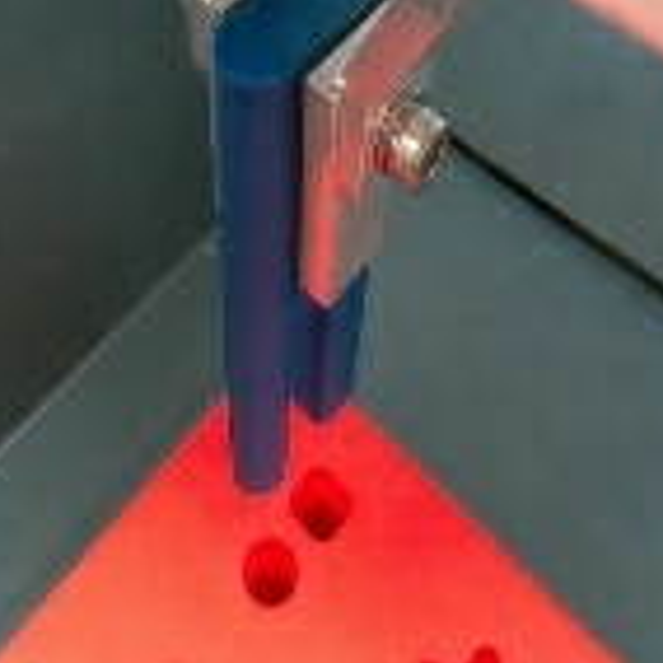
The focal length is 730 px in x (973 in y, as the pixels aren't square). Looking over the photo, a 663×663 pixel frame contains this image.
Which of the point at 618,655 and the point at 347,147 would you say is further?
the point at 618,655

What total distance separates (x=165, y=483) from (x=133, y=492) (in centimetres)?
5.8

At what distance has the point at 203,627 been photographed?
0.724 feet

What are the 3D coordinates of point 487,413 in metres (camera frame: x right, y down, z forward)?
(0.068, 0.027, 0.326)

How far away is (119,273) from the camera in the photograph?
326mm

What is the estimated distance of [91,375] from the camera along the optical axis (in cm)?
32.0

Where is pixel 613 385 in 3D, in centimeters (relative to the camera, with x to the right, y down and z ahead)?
(12.5, 1.8, 33.8)

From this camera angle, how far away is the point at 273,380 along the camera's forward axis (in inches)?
6.41

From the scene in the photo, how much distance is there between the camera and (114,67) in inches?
11.66

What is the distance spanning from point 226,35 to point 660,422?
10.73 inches

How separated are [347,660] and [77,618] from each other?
8.5 cm

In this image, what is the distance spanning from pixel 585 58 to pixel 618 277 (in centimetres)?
8.1

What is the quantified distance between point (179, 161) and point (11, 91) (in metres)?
0.087

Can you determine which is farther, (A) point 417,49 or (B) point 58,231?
(B) point 58,231

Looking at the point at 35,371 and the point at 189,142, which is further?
the point at 189,142

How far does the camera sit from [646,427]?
329 mm

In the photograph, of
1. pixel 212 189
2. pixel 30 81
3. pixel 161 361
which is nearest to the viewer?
pixel 30 81

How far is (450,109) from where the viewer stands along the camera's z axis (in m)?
0.401

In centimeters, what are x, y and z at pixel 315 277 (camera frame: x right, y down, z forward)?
(-0.3, -0.8, 14.2)

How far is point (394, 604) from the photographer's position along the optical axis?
0.230m

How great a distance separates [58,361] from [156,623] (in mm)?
128

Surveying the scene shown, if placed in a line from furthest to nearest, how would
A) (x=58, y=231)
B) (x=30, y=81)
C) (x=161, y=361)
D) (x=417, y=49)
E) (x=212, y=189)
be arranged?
(x=212, y=189) → (x=161, y=361) → (x=58, y=231) → (x=30, y=81) → (x=417, y=49)

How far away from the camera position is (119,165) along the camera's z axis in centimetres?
31.1
